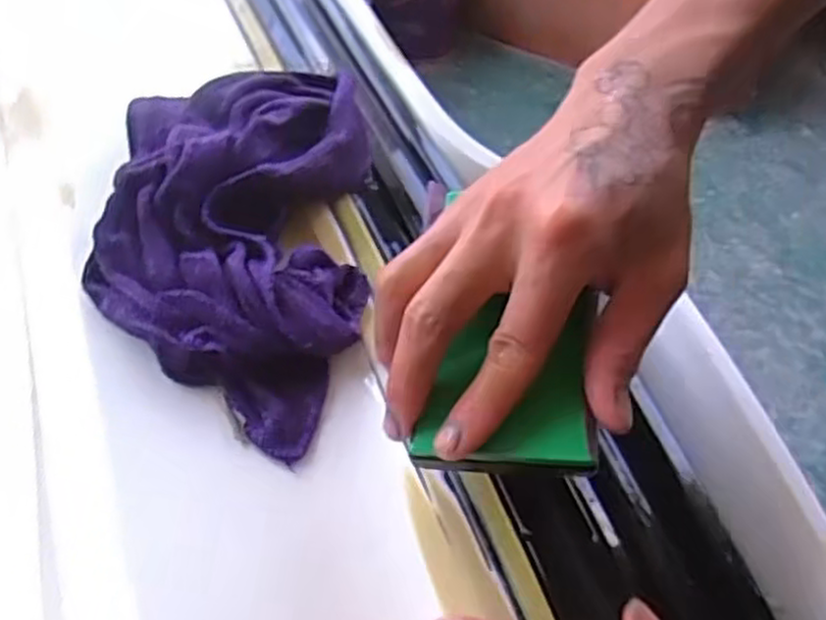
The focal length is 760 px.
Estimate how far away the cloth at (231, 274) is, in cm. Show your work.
Edges: (281, 72), (281, 463)
Actual span ≈ 19.7 cm
Apparent span = 463 − 72 = 391 px
Distance from the camera = focal length × actual span ÷ apparent span = 760 × 19.7 ÷ 391 = 38.3 cm
